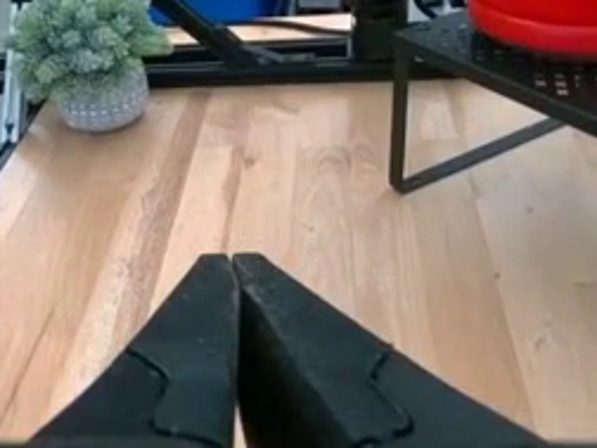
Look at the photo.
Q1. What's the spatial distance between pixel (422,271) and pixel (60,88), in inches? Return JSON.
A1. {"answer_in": 14.1}

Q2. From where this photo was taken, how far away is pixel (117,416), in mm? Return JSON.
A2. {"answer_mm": 61}

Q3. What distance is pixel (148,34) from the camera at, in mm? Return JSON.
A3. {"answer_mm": 701}

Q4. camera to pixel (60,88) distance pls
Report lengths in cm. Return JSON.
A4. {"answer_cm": 67.8}

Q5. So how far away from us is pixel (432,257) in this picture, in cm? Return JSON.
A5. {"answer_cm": 57.9}

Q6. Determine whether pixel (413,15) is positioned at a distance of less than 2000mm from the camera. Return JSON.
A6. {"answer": true}

